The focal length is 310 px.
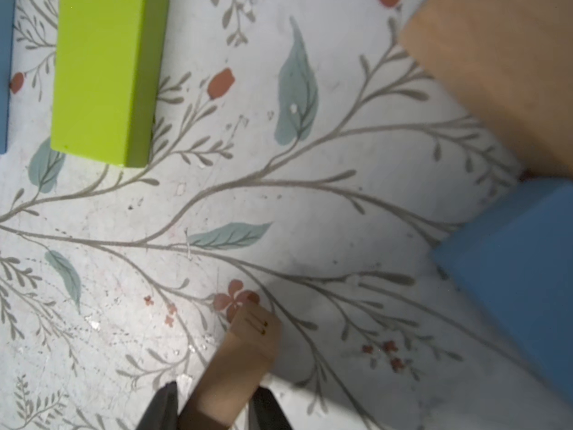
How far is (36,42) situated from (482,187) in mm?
155

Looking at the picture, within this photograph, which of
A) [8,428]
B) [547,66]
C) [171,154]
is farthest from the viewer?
[8,428]

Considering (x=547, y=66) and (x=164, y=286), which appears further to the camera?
(x=164, y=286)

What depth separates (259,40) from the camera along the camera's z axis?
0.096 metres

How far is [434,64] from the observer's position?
88 mm

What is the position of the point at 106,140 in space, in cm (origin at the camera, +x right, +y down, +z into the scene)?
(-5.7, -2.2, 8.8)

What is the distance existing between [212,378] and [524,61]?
0.099 metres

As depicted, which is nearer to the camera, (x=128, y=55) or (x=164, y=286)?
(x=128, y=55)

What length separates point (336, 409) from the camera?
107 millimetres

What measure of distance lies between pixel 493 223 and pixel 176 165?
3.55 inches

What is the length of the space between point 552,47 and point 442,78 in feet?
0.062

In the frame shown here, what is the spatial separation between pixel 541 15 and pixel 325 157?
5.1 cm

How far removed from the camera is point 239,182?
0.102m

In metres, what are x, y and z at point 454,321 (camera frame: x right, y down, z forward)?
(0.047, 0.029, 0.101)

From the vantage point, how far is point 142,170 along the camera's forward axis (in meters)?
0.103

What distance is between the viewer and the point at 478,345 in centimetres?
10.2

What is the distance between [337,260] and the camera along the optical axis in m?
0.102

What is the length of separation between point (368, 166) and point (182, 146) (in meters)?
0.059

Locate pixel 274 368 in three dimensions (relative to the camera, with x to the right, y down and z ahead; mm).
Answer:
(-5, 50, 108)

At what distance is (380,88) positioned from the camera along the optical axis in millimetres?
96

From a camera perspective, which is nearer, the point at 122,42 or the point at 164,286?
the point at 122,42

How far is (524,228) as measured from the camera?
3.32 inches

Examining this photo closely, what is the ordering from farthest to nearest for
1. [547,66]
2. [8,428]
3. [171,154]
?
[8,428] → [171,154] → [547,66]
